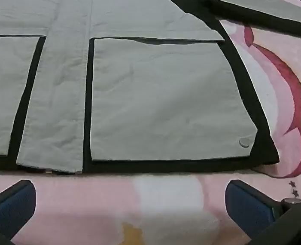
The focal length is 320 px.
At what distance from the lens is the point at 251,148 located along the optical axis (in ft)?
1.089

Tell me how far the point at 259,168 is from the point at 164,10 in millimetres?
371

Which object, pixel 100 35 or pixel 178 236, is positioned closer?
pixel 178 236

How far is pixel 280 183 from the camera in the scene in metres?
0.312

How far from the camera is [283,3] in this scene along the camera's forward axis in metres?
0.681

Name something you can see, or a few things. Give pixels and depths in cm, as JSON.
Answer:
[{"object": "grey jacket", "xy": [64, 61], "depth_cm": 40.6}]

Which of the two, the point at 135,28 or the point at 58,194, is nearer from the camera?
the point at 58,194

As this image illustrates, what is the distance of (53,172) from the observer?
29.7 centimetres

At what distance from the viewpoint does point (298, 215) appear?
0.258 feet

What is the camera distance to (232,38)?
21.58 inches

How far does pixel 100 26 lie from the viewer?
19.55 inches

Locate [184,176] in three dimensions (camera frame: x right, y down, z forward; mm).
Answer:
(33, 53, 310)

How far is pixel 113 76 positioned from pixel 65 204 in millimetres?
182

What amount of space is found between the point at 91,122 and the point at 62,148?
0.047 meters

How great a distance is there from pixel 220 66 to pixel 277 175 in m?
0.176

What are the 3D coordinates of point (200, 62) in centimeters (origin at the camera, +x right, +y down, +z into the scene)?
(6.9, -8.2, 43.1)

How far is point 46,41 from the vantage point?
0.428 m
